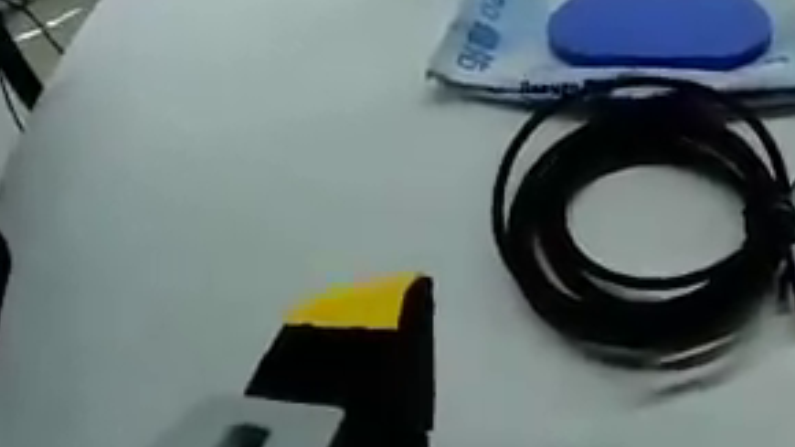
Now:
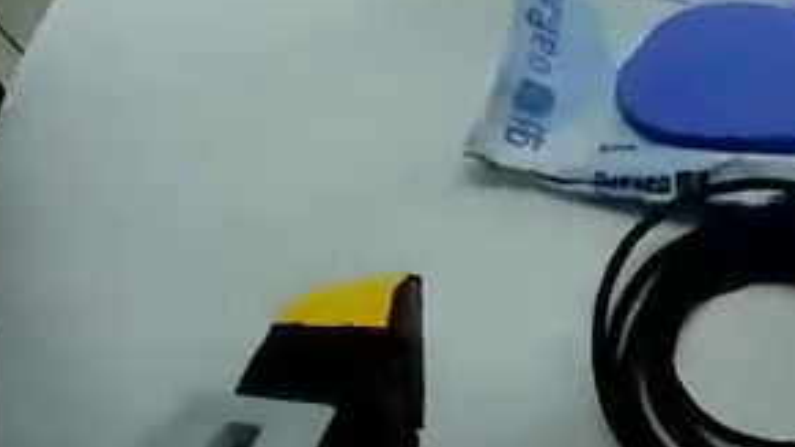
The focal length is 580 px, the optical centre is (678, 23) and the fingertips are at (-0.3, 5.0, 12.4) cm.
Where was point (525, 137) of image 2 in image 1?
[474, 62]
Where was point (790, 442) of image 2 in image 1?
[661, 279]
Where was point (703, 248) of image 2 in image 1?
[594, 135]
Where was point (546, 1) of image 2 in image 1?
out of view
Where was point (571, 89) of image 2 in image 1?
[513, 29]
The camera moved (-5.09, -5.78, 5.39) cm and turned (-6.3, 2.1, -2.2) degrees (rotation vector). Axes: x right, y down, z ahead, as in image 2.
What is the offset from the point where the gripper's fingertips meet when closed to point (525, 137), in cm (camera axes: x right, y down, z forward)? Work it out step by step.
In image 1: (474, 62)
Lens distortion: small
Without the rotation = (474, 62) rotated by (6.3, -2.1, 2.2) degrees = (450, -10)
Disparity in y = -10 - 137 = -147 px
Pixels from centre = -10 - 23 = -33 px
Depth = (focal length * move down - pixels from centre * move ahead) / disparity = (580 * (-5.78) - (-33) * 5.39) / (-147) = (-3352.4 - (-177.87)) / (-147) = -3174.53 / (-147) = 21.6 cm
Right of the camera ≈ -5.9 cm
Down from the camera ≈ 4.4 cm
From the fingertips = (right, down, depth) - fingertips = (-5.9, 4.4, 21.6) - (-0.3, 5.0, 12.4) = (-5.6, -0.6, 9.2) cm
Between the fingers? no
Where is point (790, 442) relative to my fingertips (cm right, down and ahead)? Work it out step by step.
In image 1: (661, 279)
Lens distortion: too large to triangulate
Depth by eye ≈ 13.6 cm
Right of the camera ≈ 3.3 cm
Down from the camera ≈ 12.4 cm
From the fingertips = (right, down, depth) - fingertips = (3.3, 12.4, 13.6) - (-0.3, 5.0, 12.4) = (3.6, 7.4, 1.2) cm
Between the fingers? no
